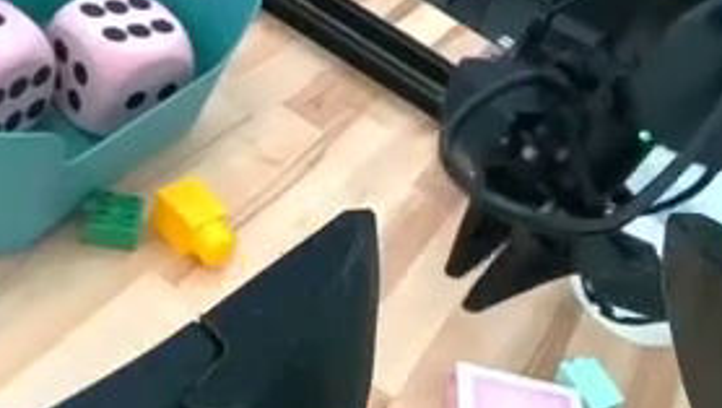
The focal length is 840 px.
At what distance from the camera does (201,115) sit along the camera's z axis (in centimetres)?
69.5

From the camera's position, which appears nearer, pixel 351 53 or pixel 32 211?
pixel 32 211

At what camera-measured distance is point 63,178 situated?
0.51 m

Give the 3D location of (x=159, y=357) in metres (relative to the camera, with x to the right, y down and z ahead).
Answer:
(-0.016, 0.012, 0.071)

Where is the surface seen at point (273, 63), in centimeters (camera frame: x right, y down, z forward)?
(-7.8, -13.0, 77.7)

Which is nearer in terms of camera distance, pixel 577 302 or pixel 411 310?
pixel 411 310

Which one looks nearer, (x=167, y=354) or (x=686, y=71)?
(x=167, y=354)

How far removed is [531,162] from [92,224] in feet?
1.00

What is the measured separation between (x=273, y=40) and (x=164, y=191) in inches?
10.67

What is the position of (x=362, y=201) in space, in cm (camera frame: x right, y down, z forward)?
(0.3, -0.3, 68.2)

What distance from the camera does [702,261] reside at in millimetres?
89

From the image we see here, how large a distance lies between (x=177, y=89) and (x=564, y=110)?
0.35 meters

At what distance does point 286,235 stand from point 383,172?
0.12 m

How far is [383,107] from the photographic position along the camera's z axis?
783 millimetres

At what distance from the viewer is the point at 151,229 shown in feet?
1.95

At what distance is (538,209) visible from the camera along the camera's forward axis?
0.37m

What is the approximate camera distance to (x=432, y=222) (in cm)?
69.1

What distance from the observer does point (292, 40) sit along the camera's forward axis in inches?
31.95

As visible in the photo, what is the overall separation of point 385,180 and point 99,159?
0.817 ft

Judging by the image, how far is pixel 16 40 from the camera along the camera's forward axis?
1.831 ft

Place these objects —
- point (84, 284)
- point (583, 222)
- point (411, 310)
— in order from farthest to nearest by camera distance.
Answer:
point (411, 310) > point (84, 284) > point (583, 222)

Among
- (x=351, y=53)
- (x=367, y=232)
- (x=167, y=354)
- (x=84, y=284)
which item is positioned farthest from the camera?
(x=351, y=53)

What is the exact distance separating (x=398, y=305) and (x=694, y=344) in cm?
52.7
